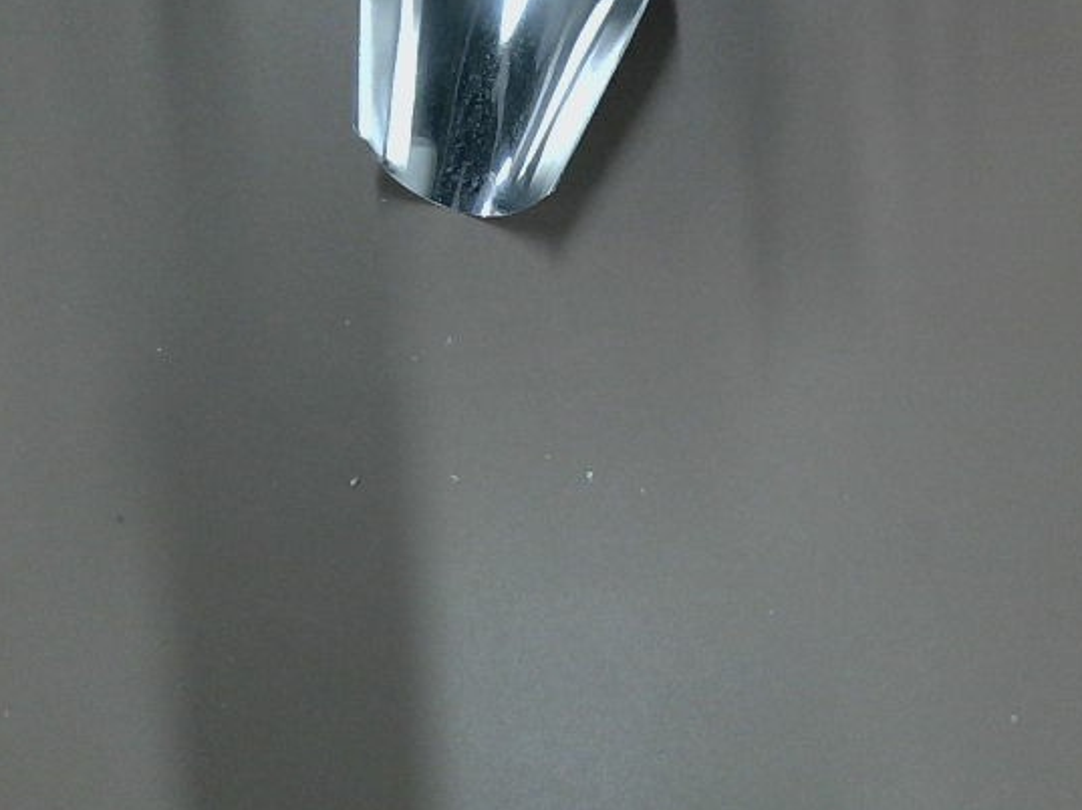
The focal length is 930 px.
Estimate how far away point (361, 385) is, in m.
0.328
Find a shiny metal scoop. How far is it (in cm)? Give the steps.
Pixel: (500, 1)
Endpoints: (361, 49), (619, 57)
Span in the image = √((619 - 361)² + (57 - 49)²) = 258 px
Physical span ≈ 8.3 cm
Depth = focal length · physical span / span in the image = 930 · 8.3 / 258 = 29.9 cm
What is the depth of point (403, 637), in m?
0.332
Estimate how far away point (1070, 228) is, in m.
0.328
